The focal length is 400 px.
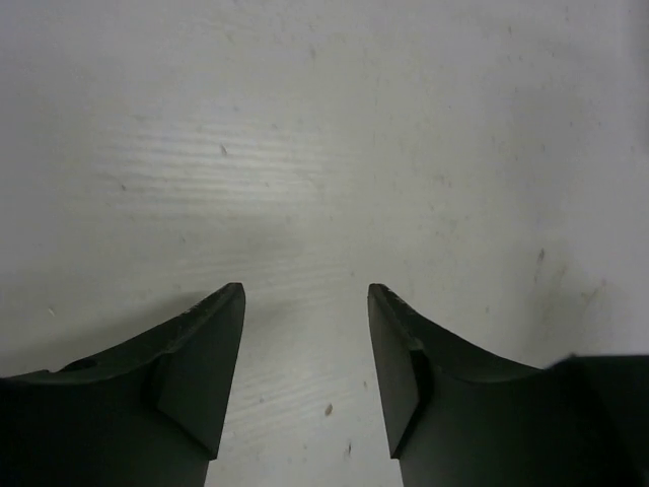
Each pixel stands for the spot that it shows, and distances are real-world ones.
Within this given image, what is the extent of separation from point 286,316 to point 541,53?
0.267 metres

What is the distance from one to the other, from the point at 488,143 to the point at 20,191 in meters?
0.251

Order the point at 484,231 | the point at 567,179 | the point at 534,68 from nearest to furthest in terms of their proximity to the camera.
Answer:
the point at 484,231, the point at 534,68, the point at 567,179

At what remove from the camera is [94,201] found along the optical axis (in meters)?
0.145

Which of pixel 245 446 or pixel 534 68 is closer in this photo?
pixel 245 446

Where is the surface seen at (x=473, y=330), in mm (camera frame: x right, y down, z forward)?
(101, 52, 254)

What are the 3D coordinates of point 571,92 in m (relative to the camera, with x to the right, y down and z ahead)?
(0.200, -0.123, 0.307)

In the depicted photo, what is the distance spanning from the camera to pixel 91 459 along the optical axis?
5.8 centimetres

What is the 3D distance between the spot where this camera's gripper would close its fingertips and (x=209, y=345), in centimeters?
4.9

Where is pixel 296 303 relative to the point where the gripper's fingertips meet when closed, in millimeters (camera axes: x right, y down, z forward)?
(-5, 9, 39)

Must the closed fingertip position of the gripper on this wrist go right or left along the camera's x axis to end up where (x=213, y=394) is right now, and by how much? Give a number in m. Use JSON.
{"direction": "left", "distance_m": 0.025}

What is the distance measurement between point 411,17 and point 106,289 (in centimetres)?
21.0

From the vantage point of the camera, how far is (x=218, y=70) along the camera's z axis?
167 mm

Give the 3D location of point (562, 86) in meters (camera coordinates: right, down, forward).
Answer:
(0.188, -0.125, 0.300)

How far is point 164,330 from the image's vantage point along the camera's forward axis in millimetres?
98

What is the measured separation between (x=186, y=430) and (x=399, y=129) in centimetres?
18.4

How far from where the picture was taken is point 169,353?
0.270 feet

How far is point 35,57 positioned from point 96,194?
49 millimetres

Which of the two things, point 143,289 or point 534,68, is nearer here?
point 143,289

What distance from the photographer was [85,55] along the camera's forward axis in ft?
0.467

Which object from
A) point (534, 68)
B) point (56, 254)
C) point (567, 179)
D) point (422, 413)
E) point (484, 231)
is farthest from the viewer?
point (567, 179)

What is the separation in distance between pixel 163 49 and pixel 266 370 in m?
0.143

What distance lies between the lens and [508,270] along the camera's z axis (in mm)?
271

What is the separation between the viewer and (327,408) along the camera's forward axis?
0.653 ft

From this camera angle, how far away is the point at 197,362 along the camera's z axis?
0.097 metres

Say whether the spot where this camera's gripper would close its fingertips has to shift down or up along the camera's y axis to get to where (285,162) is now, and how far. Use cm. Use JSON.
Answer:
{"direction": "up", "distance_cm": 5.7}

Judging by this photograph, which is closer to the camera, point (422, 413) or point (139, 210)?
point (422, 413)
